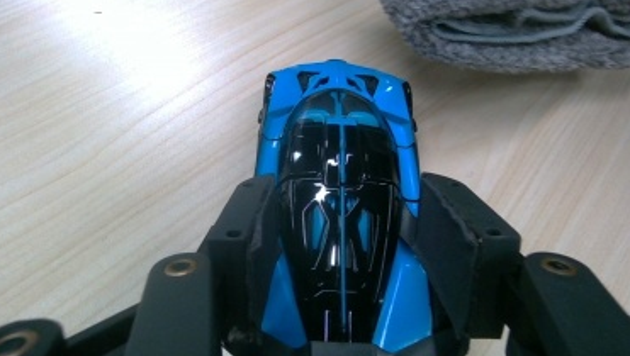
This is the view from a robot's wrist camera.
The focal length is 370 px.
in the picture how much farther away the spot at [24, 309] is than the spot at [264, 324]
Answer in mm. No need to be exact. 29 millimeters
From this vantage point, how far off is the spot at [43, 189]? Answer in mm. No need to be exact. 156 millimeters
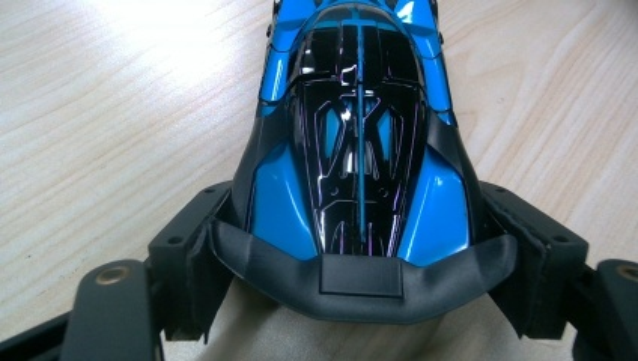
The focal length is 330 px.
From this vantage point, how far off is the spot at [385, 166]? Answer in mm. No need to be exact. 77 millimeters
